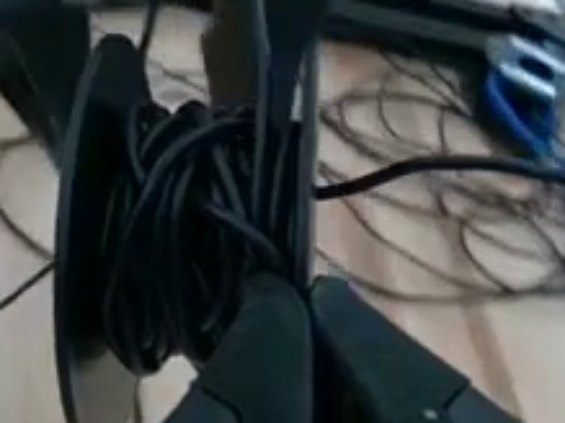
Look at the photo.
<question>Next, the distance between the spot at <352, 29> and the spot at <184, 37>. I need it in centimetres. Answer in a sentence.</question>
<answer>distance from the spot at <352, 29> to the spot at <184, 37> is roughly 11.7 cm</answer>
<question>Between the spot at <184, 37> and the spot at <447, 398>, which is nearer the lens? Answer in a sentence.</question>
<answer>Measured from the camera, the closer of the spot at <447, 398> and the spot at <184, 37> is the spot at <447, 398>.</answer>
<question>Tell me: the spot at <11, 413> or the spot at <457, 352>, which is nearer the camera? Answer in a sentence.</question>
<answer>Weighing the spot at <11, 413> against the spot at <457, 352> for camera distance, the nearer is the spot at <11, 413>.</answer>
<question>How far is the spot at <367, 14> from me, looking through this camera (centimetres)? Answer in a sentence.</question>
<answer>From the viewpoint of this photo, the spot at <367, 14> is 55.2 cm away.</answer>
<question>How far is the spot at <352, 29> from where the picture was taken (centimetres)? Answer in a sentence.</question>
<answer>The picture puts the spot at <352, 29> at a depth of 54.3 cm.</answer>
